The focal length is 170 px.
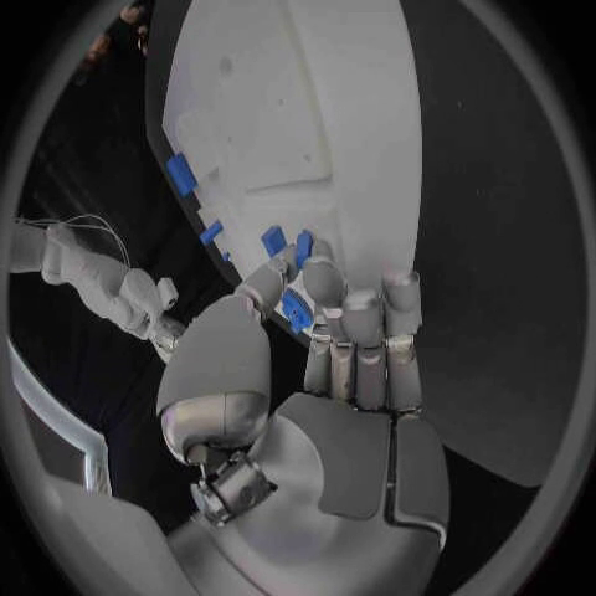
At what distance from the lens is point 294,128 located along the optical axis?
8.7 cm

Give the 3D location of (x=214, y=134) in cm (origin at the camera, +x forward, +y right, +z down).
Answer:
(13.4, -9.4, -14.0)

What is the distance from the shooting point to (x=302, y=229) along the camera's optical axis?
14.4 cm

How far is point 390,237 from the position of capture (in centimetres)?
10.7

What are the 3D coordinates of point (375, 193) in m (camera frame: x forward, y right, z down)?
(0.095, 0.047, -0.054)

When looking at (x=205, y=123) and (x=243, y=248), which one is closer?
(x=205, y=123)

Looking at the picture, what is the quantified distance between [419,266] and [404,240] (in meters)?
0.020

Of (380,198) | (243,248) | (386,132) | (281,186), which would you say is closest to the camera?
(386,132)

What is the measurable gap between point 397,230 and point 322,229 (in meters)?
0.058

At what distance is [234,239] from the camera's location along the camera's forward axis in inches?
10.60

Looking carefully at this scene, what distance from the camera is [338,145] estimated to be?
0.089 m

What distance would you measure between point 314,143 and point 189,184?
252 millimetres

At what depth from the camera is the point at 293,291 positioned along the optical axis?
8.89 inches

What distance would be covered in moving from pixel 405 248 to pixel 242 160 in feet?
0.498

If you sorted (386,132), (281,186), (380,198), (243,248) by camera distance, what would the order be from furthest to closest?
(243,248) → (281,186) → (380,198) → (386,132)

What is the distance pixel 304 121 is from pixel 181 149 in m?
0.256

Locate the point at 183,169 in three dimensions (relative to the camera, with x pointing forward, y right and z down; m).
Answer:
(0.209, -0.198, -0.172)

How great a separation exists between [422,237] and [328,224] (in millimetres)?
69

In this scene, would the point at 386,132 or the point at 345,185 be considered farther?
the point at 345,185

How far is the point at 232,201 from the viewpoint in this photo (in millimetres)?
198

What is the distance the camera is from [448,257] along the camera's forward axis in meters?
0.085

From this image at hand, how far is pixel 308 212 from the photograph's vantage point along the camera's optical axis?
128 mm

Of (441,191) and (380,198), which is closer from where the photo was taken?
(441,191)
